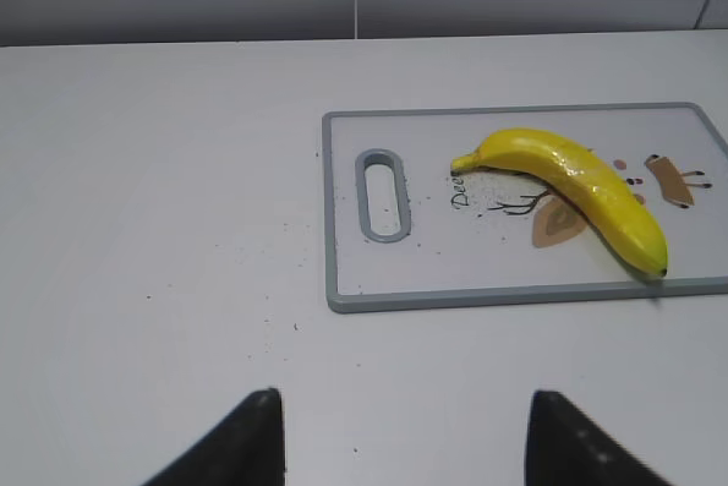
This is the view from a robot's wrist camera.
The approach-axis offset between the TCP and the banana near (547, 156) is 14.9 inches.
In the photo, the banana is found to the right of the gripper.
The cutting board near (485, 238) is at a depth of 18.1 inches.
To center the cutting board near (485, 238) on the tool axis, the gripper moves 2.6 inches right and 2.6 inches down.
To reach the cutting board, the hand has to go right.
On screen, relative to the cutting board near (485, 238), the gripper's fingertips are lower.
